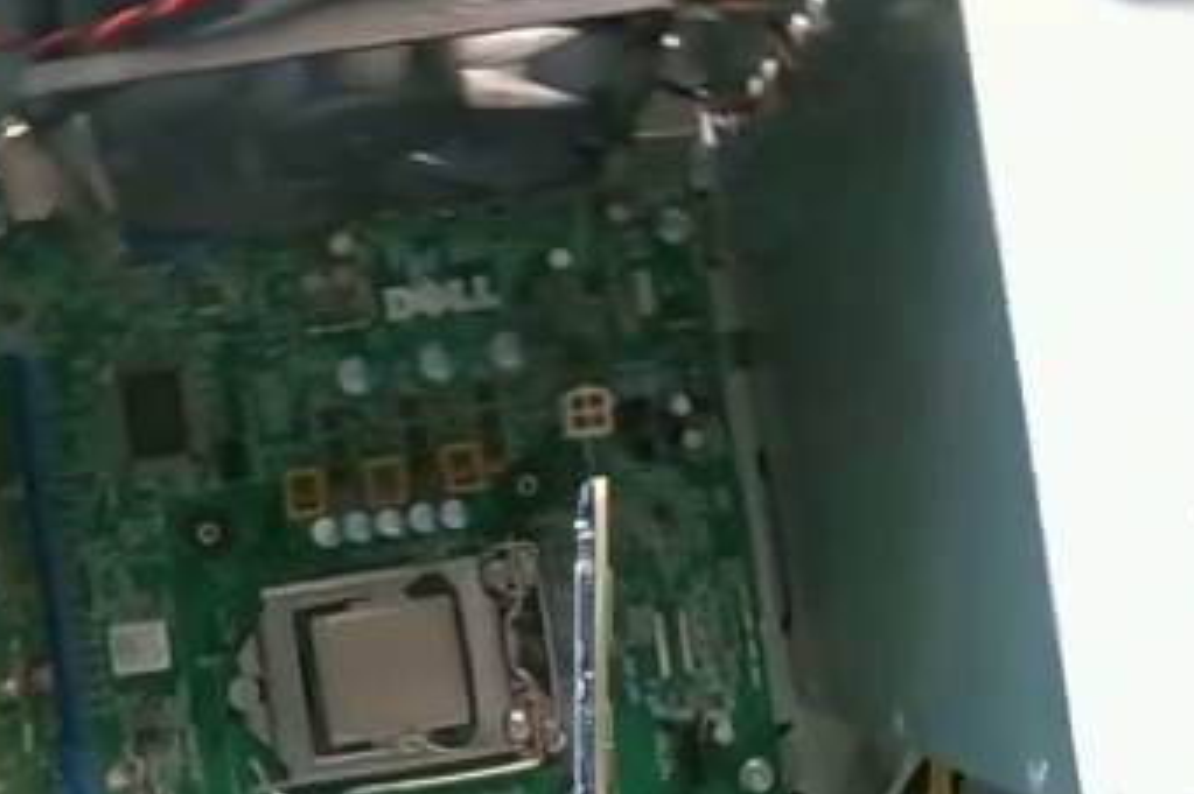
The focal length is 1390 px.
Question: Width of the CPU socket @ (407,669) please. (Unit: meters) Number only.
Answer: 0.048

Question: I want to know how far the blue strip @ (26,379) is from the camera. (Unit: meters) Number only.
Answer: 0.318

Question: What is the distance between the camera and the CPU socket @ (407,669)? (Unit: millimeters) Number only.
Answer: 321

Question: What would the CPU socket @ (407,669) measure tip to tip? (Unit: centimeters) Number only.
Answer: 7.2

